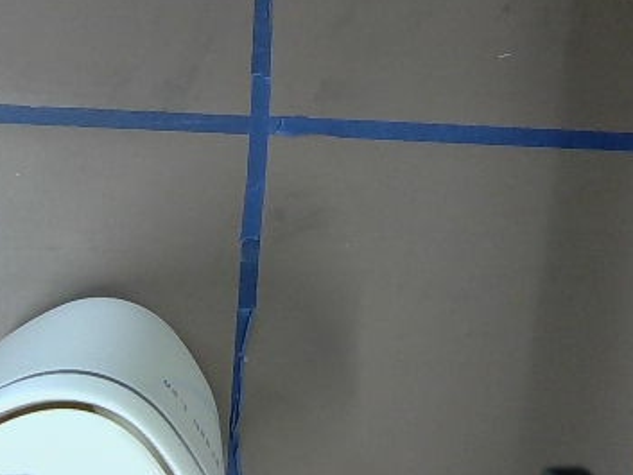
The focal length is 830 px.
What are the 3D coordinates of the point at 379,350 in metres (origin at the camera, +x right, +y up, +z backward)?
(0.034, -0.062, -0.469)

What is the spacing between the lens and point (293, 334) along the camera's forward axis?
1.515 ft

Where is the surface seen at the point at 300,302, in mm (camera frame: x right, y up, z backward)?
(-9, -35, -457)

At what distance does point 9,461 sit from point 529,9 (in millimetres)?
325

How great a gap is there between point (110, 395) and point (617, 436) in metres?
0.308

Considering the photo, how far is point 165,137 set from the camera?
42.6 cm

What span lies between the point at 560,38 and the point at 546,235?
104 mm

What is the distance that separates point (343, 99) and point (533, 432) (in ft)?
0.718

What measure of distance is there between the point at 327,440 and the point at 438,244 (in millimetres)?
128

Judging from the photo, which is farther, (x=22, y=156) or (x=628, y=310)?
(x=628, y=310)

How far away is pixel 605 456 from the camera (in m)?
0.498

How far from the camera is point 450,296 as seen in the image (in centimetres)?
46.5

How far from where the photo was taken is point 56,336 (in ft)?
1.234

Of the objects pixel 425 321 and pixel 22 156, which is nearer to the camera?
pixel 22 156

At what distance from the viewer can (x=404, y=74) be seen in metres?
0.430

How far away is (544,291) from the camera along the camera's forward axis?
1.539ft

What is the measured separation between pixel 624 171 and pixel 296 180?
0.173m

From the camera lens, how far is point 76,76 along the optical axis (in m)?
0.414

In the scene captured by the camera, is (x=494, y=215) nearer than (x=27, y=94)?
No

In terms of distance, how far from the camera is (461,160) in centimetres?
44.5

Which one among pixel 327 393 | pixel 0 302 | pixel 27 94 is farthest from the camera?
pixel 327 393

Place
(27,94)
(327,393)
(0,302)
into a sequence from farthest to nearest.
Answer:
(327,393) → (0,302) → (27,94)

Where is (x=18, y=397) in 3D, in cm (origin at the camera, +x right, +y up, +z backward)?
(-11.6, -6.3, -31.9)
